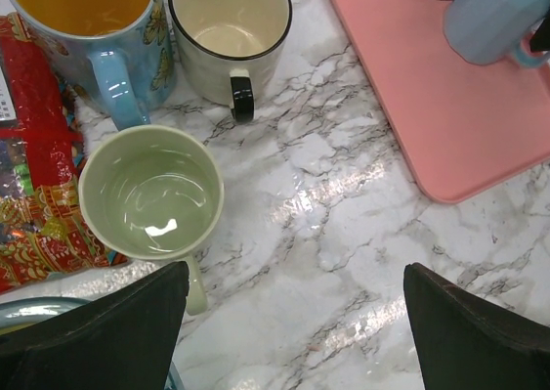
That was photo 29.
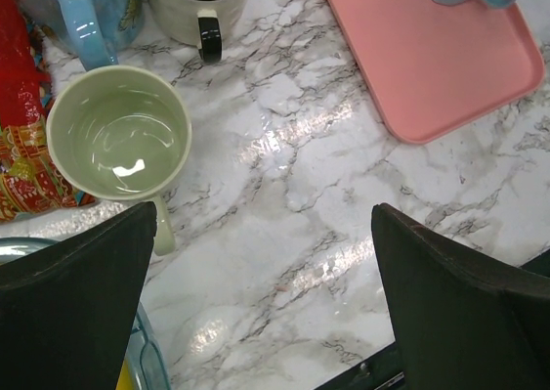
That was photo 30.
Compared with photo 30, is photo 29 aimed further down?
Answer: no
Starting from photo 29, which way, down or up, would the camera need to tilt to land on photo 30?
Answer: down
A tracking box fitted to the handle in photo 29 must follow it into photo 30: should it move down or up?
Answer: up
